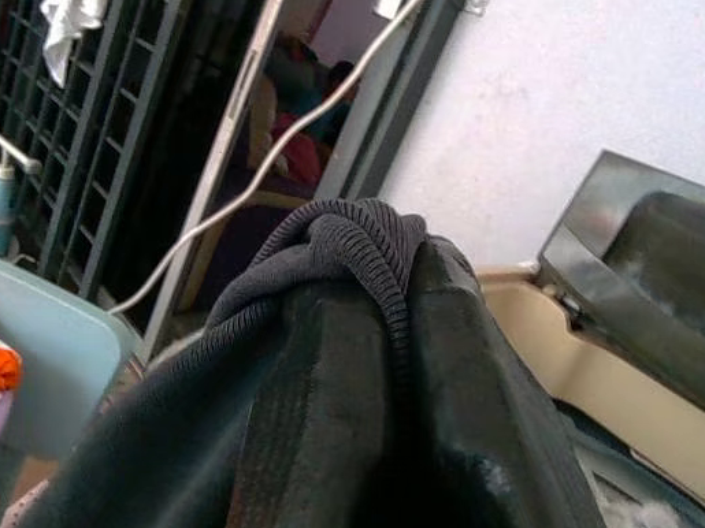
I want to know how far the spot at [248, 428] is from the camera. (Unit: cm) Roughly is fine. Around 6 cm
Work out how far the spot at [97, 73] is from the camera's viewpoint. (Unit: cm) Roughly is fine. Around 129 cm
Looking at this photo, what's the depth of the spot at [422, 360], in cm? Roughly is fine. Around 7 cm
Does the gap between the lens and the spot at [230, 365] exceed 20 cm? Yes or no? No
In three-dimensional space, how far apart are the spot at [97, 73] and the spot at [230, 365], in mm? Around 1416 mm
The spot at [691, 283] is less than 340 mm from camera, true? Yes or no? No
